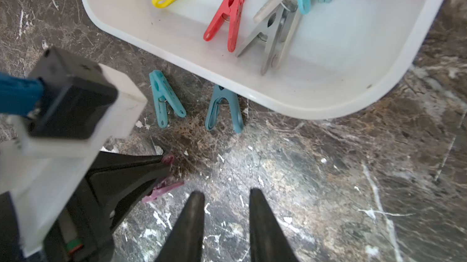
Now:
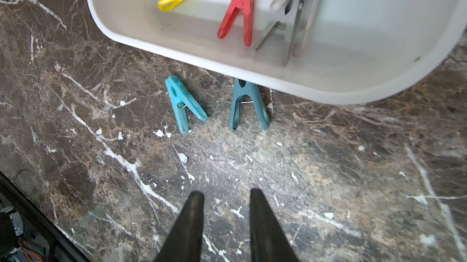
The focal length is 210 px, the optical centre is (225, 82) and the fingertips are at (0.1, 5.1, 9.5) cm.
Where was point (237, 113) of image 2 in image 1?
[214, 114]
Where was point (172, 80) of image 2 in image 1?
[156, 74]
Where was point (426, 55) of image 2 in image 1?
[377, 83]
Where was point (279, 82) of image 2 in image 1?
[254, 93]
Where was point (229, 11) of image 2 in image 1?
[217, 16]
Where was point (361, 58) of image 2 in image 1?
[329, 77]
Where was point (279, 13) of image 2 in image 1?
[262, 25]
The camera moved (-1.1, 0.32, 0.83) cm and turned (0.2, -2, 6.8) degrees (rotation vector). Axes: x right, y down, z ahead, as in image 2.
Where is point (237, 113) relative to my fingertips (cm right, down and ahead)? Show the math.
Same point in image 1: (214, 114)
Lens distortion: small
Corrected for the turn = (214, 114) rotated by (-0.2, 2, -6.8) degrees = (225, 115)
Disparity in x = 225 - 237 = -12 px
Pixels from centre = 225 - 225 = 0 px
Depth = (focal length * move right - pixels from centre * move ahead) / disparity = (210 * (-1.1) - 0 * 0.83) / (-12) = (-231 - 0) / (-12) = -231 / (-12) = 19.2 cm
Right of the camera: about 1.2 cm
Down from the camera: about 2.7 cm
Offset = (right, down, depth) - fingertips = (1.2, 2.7, 19.2) - (0.1, 5.1, 9.5) = (1.1, -2.4, 9.7) cm
Is that point where the fingertips would close? no
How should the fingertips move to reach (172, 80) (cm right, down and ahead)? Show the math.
Same point in image 1: (156, 74)
Lens distortion: small
Corrected for the turn = (156, 74) rotated by (-0.2, 2, -6.8) degrees = (164, 83)
Disparity in x = 164 - 172 = -8 px, too small to triangulate
Estimated depth: about 21.2 cm
Right of the camera = (x - centre x) * depth / focal length = (172 - 225) * 21.2 / 210 = -5.4 cm
Down from the camera = (y - centre y) * depth / focal length = (80 - 82) * 21.2 / 210 = -0.2 cm
Offset = (right, down, depth) - fingertips = (-5.4, -0.2, 21.2) - (0.1, 5.1, 9.5) = (-5.5, -5.3, 11.7) cm
Is that point where the fingertips would close? no
